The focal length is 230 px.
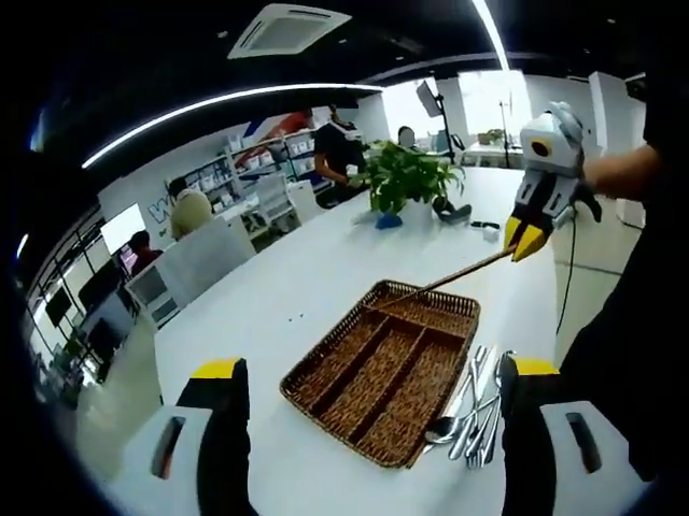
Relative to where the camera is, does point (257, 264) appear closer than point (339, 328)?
No

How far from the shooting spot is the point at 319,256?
857 millimetres

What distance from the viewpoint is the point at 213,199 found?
377.7 cm

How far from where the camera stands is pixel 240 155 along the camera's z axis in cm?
386.2

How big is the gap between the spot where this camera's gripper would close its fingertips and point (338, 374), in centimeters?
28.0

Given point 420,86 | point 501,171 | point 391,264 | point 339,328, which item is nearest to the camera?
point 339,328

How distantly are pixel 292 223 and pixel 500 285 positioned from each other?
2.85 m

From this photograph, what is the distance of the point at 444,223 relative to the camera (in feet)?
2.85

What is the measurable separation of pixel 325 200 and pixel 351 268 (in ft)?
3.92

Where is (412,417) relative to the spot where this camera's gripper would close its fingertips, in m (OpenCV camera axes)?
(0.078, 0.195, 0.175)

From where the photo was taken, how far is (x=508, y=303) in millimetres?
447

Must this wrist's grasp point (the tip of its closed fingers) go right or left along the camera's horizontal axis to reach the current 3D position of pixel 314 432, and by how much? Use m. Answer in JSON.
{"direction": "left", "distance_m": 0.085}

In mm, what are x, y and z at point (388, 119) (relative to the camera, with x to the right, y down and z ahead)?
(578, -3805, 5073)

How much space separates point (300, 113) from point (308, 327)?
5.78 metres

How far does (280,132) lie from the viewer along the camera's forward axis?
434.3 centimetres

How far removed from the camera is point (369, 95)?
4.96m

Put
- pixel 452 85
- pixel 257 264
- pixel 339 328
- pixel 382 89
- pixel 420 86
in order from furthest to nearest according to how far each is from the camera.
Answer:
pixel 382 89
pixel 452 85
pixel 420 86
pixel 257 264
pixel 339 328

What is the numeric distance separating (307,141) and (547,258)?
17.952 ft

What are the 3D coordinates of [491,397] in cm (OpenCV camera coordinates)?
(20.9, 22.1, 28.9)

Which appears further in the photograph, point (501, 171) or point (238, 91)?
point (238, 91)

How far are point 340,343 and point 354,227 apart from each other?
0.65m

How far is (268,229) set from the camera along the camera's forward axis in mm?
2755

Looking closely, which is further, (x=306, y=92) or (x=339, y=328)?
(x=306, y=92)

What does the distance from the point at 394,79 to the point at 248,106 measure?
11.616ft

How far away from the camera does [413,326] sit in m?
0.43

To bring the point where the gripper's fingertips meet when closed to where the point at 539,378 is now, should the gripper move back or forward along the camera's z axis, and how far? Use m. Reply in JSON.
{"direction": "back", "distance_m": 0.057}

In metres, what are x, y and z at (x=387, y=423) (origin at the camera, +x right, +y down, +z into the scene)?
(0.034, 0.255, 0.300)
